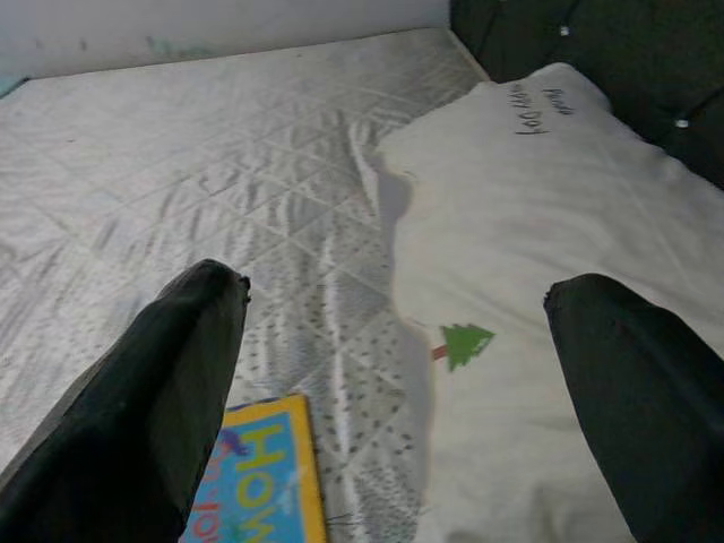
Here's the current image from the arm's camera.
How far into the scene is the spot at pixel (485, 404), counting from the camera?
13.6 inches
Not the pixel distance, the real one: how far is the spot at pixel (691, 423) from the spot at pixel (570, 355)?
1.3 inches
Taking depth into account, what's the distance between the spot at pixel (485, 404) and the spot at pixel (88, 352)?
19.0 inches
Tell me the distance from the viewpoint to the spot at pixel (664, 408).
2.6 inches
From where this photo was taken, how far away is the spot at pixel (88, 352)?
22.2 inches
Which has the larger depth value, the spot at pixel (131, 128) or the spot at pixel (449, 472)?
the spot at pixel (131, 128)
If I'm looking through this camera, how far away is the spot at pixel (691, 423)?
2.4 inches
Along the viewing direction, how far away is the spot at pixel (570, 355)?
3.8 inches
